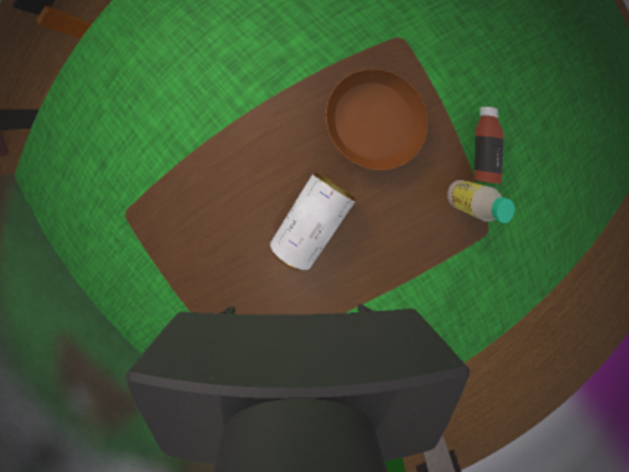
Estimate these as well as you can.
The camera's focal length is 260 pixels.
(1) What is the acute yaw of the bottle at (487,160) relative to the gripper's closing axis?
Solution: 89 deg
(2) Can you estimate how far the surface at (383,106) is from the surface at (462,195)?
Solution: 16.9 cm
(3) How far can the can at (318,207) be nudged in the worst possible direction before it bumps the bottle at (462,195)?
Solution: 15.7 cm
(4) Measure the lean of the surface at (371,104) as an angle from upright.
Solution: 90 deg
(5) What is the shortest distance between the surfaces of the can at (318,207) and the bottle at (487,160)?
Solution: 19.8 cm
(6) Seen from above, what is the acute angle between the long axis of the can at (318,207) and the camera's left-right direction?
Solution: 58 deg
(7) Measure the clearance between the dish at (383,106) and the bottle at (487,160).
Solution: 9.0 cm
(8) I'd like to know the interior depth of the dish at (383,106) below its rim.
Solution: 2.5 cm
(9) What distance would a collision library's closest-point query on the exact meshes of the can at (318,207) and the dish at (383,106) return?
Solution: 3.7 cm
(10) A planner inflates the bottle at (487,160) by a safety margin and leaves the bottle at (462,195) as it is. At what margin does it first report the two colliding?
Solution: 0.8 cm
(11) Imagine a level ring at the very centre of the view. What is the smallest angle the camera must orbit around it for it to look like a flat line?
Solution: 73 deg
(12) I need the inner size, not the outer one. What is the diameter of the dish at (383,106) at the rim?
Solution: 14.0 cm
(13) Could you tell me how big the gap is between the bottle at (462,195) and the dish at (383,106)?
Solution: 8.4 cm
